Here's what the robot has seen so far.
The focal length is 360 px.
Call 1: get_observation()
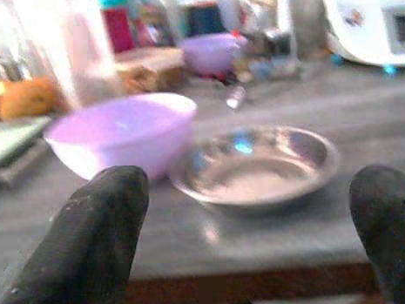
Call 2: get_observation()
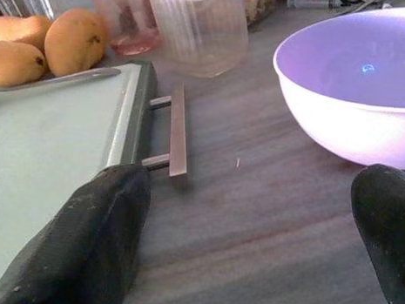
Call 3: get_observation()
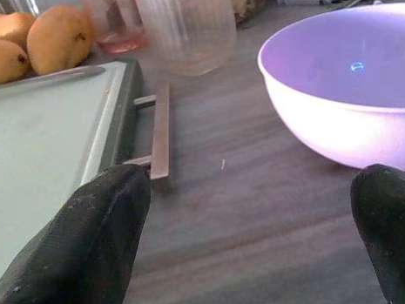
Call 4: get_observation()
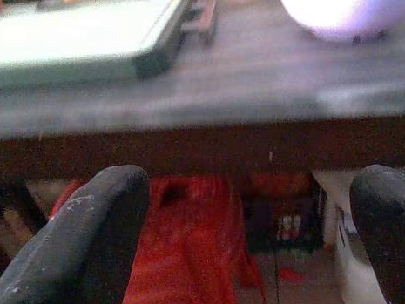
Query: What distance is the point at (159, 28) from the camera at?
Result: 13.4 inches
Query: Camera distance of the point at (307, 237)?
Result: 37.6 inches
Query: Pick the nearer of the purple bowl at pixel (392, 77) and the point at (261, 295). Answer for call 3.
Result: the point at (261, 295)
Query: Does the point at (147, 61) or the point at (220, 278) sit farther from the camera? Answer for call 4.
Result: the point at (220, 278)
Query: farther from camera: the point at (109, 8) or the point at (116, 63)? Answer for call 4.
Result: the point at (109, 8)
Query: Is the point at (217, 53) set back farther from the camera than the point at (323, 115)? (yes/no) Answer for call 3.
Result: yes
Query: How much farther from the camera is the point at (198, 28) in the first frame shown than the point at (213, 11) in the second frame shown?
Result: 18.8 inches
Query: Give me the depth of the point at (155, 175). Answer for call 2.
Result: 9.7 inches
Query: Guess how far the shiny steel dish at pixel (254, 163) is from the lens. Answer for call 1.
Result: 13.4 inches
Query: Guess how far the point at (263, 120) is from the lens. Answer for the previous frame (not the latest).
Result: 10.3 inches
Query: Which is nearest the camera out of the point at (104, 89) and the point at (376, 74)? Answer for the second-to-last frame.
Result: the point at (376, 74)
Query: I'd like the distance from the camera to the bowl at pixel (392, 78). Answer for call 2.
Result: 9.4 inches
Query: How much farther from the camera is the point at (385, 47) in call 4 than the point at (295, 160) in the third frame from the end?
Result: 2.3 inches
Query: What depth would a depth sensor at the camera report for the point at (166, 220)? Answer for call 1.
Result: 11.8 inches
